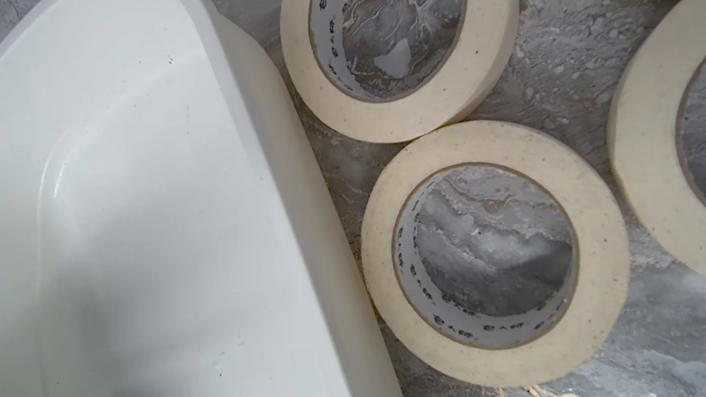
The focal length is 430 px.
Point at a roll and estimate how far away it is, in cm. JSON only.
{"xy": [399, 0], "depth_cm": 23.8}
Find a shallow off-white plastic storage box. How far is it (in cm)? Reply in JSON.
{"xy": [154, 272], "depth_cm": 35.2}
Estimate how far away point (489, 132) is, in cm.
19.0
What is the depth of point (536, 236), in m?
0.218
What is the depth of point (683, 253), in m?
0.162
